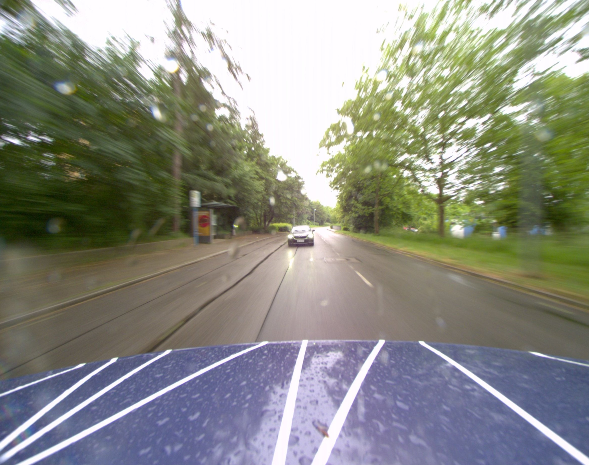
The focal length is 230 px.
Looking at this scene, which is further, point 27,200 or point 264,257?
point 264,257

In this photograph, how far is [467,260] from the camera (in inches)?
331

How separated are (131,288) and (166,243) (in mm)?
6905

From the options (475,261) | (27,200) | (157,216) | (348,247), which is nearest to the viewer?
(27,200)

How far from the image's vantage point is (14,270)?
6.17m

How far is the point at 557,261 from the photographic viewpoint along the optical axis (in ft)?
22.7

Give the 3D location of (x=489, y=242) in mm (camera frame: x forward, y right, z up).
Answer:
(11483, 10296, -516)

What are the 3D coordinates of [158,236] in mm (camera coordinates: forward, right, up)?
(12551, -7237, -207)

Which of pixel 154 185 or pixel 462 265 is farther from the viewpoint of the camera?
pixel 154 185

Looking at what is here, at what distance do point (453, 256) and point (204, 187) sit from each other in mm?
13003

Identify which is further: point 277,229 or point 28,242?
point 277,229

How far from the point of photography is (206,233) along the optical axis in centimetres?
1596

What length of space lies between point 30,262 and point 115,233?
262 cm

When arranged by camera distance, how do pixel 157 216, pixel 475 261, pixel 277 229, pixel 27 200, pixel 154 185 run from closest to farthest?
pixel 27 200, pixel 475 261, pixel 154 185, pixel 157 216, pixel 277 229

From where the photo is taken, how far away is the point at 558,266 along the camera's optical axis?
6.78 meters

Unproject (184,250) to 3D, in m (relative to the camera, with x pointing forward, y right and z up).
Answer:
(13.23, -6.21, -0.98)

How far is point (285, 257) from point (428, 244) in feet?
29.1

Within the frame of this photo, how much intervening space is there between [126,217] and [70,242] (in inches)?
78.0

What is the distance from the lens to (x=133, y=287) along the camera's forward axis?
610 centimetres

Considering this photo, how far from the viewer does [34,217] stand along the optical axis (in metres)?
6.47

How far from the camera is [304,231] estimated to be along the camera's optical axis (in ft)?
61.0

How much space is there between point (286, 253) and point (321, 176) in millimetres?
9195

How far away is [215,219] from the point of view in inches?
793
